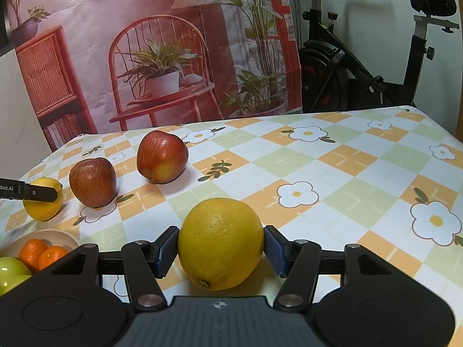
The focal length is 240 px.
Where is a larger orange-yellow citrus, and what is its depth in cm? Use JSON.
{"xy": [220, 243], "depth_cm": 11.6}
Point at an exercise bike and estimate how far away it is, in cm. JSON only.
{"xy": [327, 79], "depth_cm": 108.5}
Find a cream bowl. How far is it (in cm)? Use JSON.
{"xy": [57, 237], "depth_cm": 19.9}
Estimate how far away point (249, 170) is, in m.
0.278
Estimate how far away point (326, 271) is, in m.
0.084
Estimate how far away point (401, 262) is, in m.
0.126
